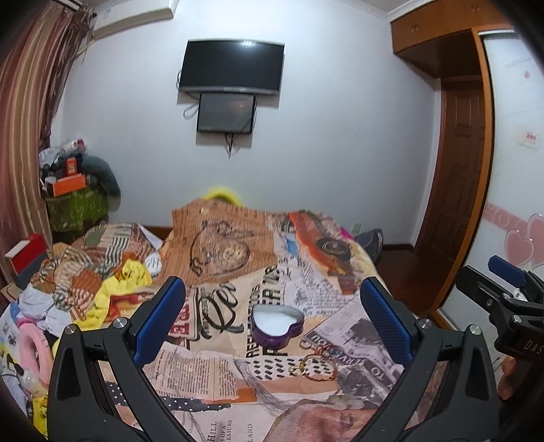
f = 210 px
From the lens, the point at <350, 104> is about 1.44 meters away.
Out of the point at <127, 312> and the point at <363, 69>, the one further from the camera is the point at <363, 69>.
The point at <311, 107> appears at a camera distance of 1.42 meters.
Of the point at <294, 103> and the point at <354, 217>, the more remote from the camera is the point at <354, 217>.
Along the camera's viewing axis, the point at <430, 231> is 1.73 meters out.
